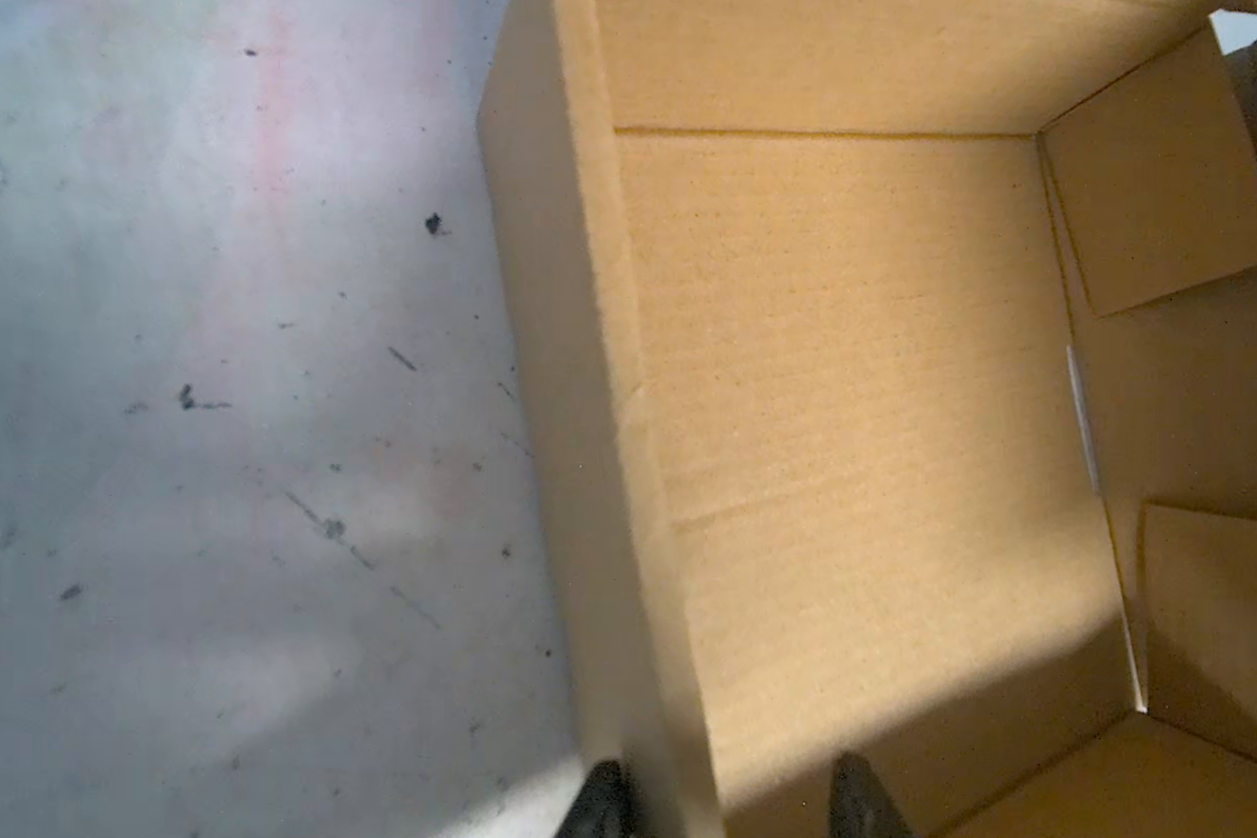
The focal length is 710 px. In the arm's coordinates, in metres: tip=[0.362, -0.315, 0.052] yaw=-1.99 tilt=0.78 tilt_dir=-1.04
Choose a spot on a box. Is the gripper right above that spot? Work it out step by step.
Box: at (997, 485)
Going straight down, the gripper lands at: (629, 695)
Gap right in the image ≈ 0.097 m
Gap up in the image ≈ 0.033 m
Image right, in the arm's axes = (cos(yaw), sin(yaw)) = (cos(-1.99), sin(-1.99)) = (-0.407, -0.913)
Image up, in the arm's axes = (-sin(yaw), cos(yaw)) = (0.913, -0.407)
Move = gap right * image right + gap up * image up = 0.097 * (-0.407, -0.913) + 0.033 * (0.913, -0.407) = (-0.009, -0.102) m
Target = tip + move = (0.362, -0.315) + (-0.009, -0.102) = (0.353, -0.417) m
Length of the move = sqrt((-0.009)^2 + (-0.102)^2) = 0.102 m
Lined up (within 0.02 m)? 0.102 >= 0.02, so no
